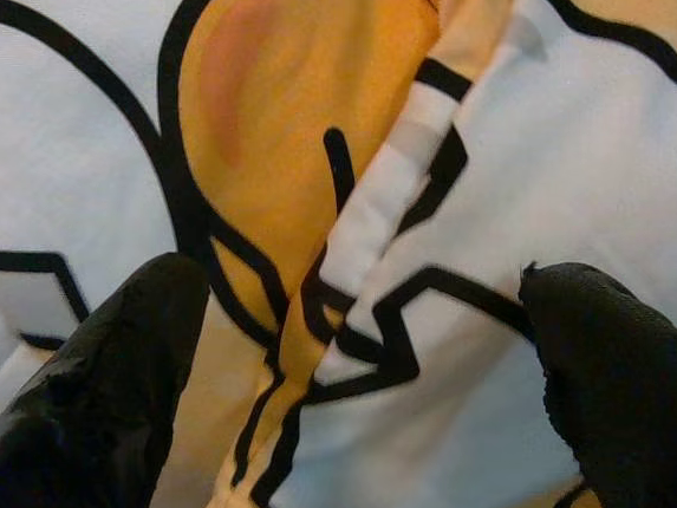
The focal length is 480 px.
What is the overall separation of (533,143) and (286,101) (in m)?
0.06

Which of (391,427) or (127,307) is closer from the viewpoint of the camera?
(127,307)

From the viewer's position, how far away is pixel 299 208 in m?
0.13

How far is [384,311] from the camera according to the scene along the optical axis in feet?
0.41

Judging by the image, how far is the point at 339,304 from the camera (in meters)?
0.13

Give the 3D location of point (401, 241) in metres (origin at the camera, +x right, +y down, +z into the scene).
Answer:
(0.016, -0.003, 0.121)

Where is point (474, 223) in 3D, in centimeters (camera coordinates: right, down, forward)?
(3.3, -0.8, 11.7)

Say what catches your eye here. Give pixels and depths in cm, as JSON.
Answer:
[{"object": "blanket", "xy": [358, 280], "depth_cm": 12.5}]

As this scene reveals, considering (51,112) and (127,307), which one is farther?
(51,112)

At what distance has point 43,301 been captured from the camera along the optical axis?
13.6 cm

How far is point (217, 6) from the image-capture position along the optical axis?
0.12 m

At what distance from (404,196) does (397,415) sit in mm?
59

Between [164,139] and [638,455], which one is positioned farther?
[164,139]

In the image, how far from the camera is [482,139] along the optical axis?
11.2 cm

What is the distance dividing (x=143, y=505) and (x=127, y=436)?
0.01 m

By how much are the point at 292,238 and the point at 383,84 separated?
0.05 m

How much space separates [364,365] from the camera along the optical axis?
12.7 cm

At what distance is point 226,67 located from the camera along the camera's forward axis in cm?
12.1
